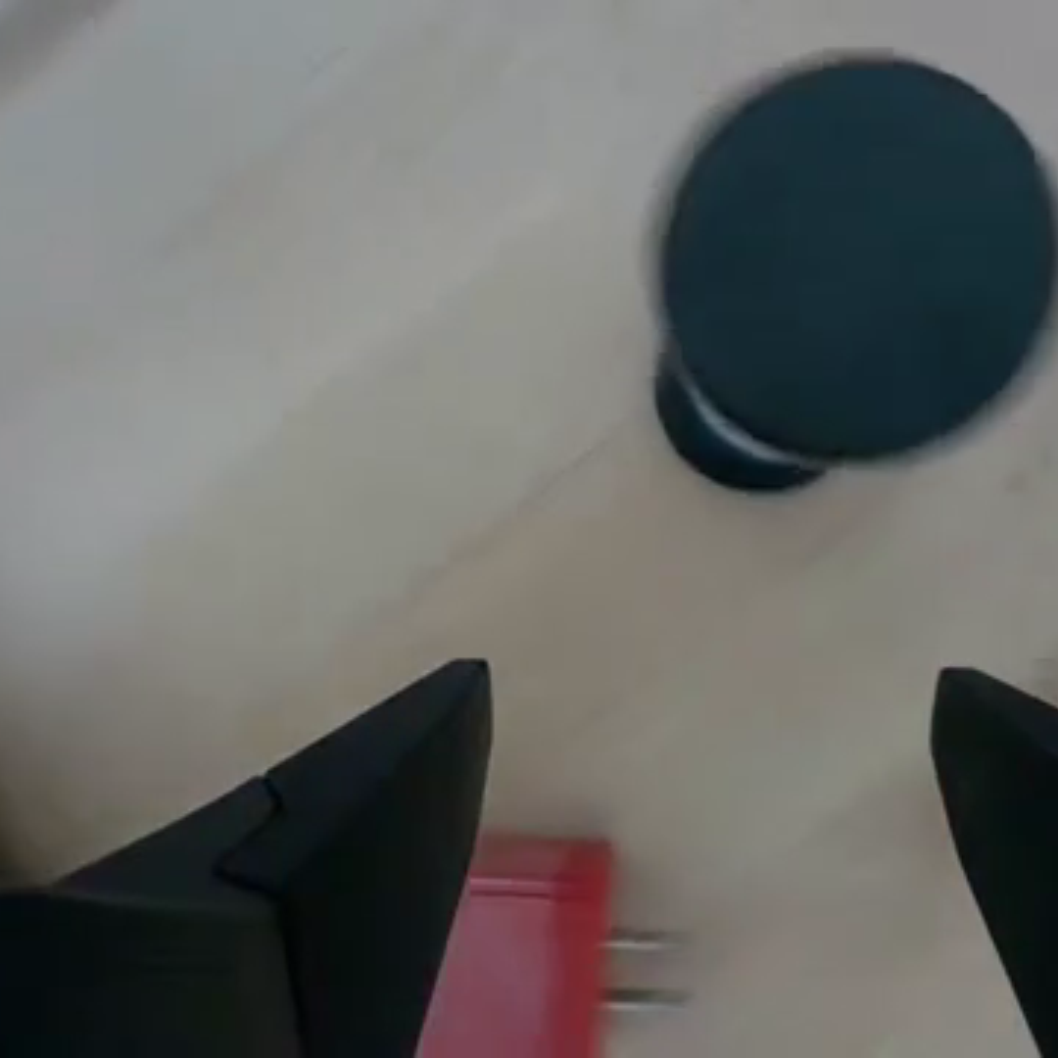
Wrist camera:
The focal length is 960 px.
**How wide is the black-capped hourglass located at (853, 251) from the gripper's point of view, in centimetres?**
4.5

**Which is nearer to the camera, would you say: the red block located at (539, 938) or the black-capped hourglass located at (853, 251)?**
black-capped hourglass

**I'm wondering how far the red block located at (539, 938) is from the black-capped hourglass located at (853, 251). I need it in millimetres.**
142

